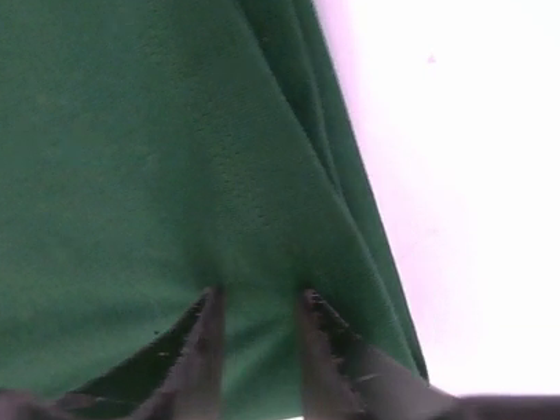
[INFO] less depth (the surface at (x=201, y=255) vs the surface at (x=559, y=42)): surface at (x=559, y=42)
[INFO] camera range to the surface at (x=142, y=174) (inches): 5.5
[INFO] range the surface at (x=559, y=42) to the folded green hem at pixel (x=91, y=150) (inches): 4.5
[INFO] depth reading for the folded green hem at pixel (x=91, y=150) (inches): 5.4
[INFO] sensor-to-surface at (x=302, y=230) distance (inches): 5.4
